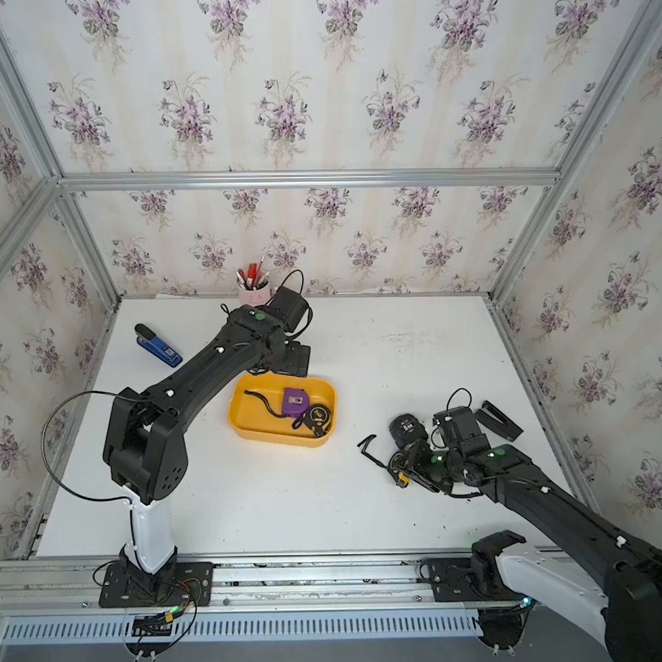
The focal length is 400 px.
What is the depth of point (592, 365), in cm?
91.0
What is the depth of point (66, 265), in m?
1.041
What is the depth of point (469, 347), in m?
1.113
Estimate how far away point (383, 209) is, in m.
1.063
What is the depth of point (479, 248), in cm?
116.0
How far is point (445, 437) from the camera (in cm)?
70.3
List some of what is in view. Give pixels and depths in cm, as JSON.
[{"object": "blue stapler", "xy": [149, 341], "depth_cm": 107.7}, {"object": "aluminium mounting rail", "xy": [341, 601], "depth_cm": 73.9}]
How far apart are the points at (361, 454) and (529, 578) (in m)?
0.386
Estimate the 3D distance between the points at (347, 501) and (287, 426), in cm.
21.2
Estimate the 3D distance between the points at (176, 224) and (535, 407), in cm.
104.5
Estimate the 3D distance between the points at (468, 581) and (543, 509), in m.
0.319
